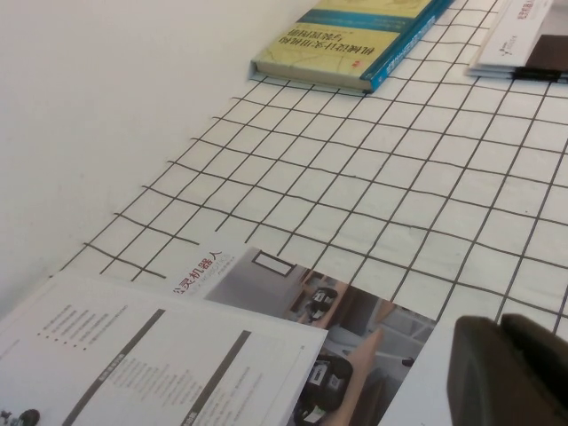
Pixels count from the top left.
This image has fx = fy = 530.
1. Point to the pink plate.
pink plate not found
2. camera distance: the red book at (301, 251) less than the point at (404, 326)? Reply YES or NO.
not visible
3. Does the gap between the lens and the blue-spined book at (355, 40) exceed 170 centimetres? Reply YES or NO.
NO
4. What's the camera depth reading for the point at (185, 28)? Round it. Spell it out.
sixty-four centimetres
